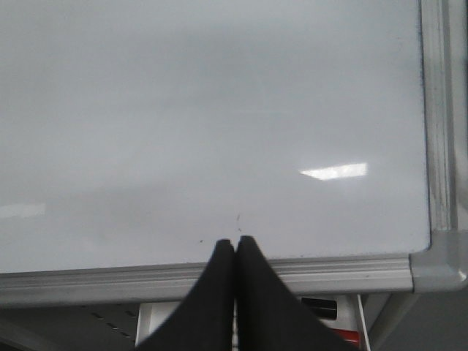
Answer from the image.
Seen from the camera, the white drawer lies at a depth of 13 inches.
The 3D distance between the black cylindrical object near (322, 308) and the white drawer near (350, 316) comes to 1 inch.
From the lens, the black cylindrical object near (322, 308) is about 13 inches away.
